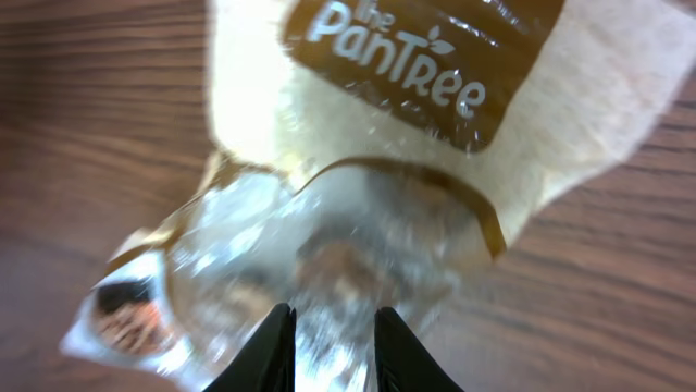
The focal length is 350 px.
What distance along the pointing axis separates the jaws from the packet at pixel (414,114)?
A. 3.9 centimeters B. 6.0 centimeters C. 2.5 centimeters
B.

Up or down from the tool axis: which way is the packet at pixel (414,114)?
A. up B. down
A.

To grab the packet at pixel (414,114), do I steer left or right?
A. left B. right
B.

